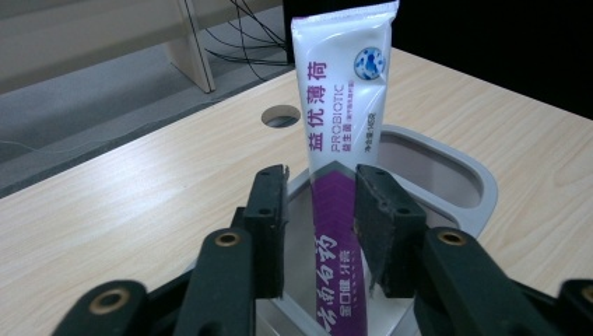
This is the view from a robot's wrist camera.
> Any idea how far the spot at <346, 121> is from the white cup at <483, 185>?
7.4 centimeters
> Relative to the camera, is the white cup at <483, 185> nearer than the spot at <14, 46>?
Yep
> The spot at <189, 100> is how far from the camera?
164.5 centimeters
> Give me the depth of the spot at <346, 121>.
12.8 centimeters
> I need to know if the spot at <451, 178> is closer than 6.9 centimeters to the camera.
Nope
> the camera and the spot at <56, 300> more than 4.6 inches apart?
Yep
